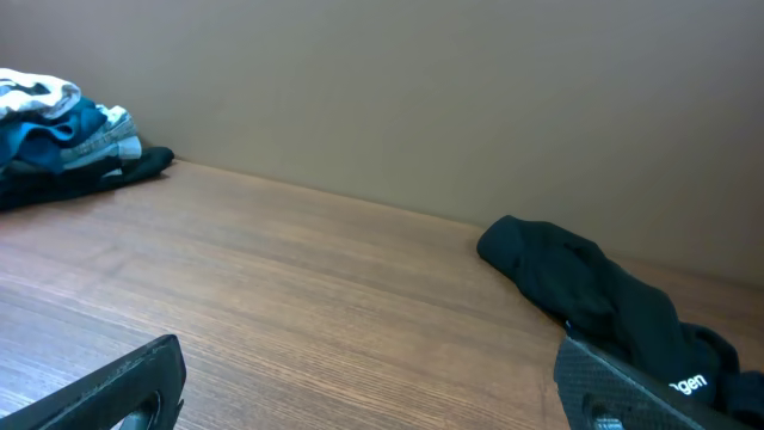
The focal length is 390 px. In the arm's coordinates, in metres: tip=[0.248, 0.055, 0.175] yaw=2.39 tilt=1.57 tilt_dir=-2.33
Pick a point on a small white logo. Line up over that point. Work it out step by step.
Small white logo: at (696, 378)
Going straight down, the gripper lands: below the image
Offset right in the image ≈ 0.279 m
Offset up in the image ≈ 0.158 m
Image right, in the arm's axes = (cos(yaw), sin(yaw)) = (cos(2.39), sin(2.39)) = (-0.731, 0.683)
Image up, in the arm's axes = (-sin(yaw), cos(yaw)) = (-0.683, -0.731)
Move = offset right × image right + offset up × image up = 0.279 × (-0.731, 0.683) + 0.158 × (-0.683, -0.731) = (-0.312, 0.075) m
New position = tip + move = (0.248, 0.055) + (-0.312, 0.075) = (-0.064, 0.130) m
Distance to move = √((-0.312)² + 0.075²) = 0.321 m
Lined up before moving (within 0.02 m)? 0.321 ≥ 0.02, so no
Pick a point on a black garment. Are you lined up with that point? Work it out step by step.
Black garment: at (616, 312)
Going straight down, the gripper lands: below the image
Offset right in the image ≈ 0.242 m
Offset up in the image ≈ 0.219 m
Image right, in the arm's axes = (cos(yaw), sin(yaw)) = (cos(2.39), sin(2.39)) = (-0.731, 0.683)
Image up, in the arm's axes = (-sin(yaw), cos(yaw)) = (-0.683, -0.731)
Move = offset right × image right + offset up × image up = 0.242 × (-0.731, 0.683) + 0.219 × (-0.683, -0.731) = (-0.326, 0.005) m
New position = tip + move = (0.248, 0.055) + (-0.326, 0.005) = (-0.078, 0.060) m
Distance to move = √((-0.326)² + 0.005²) = 0.326 m
Lined up (within 0.02 m)? 0.326 ≥ 0.02, so no
